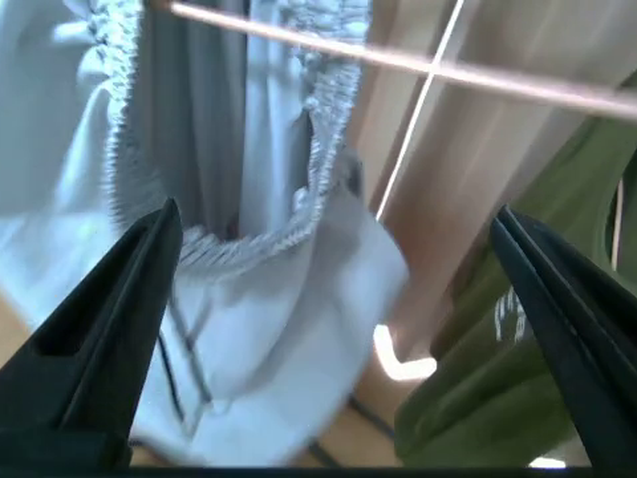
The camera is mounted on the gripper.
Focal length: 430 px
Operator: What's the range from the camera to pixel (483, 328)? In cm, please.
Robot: Approximately 47.7 centimetres
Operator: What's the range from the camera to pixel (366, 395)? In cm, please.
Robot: Approximately 113.0 centimetres
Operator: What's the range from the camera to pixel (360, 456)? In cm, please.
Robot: Approximately 103.6 centimetres
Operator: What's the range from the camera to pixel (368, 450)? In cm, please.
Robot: Approximately 104.6 centimetres
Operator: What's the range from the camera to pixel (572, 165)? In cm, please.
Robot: Approximately 45.0 centimetres
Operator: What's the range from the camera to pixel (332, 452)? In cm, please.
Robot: Approximately 103.2 centimetres
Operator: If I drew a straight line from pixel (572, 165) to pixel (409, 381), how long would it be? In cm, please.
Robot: Approximately 84.9 centimetres
